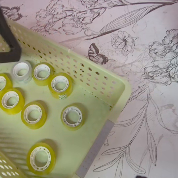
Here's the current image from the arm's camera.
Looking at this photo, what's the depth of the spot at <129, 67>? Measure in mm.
381 mm.

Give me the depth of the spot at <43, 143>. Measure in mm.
Depth: 289 mm.

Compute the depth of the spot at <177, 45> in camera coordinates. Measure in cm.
Close to 40.7 cm.

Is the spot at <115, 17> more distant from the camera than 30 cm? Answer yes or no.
Yes.

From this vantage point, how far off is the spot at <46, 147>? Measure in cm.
The spot at <46, 147> sits about 28.3 cm away.

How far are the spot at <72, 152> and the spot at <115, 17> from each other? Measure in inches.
Approximately 12.4 in.

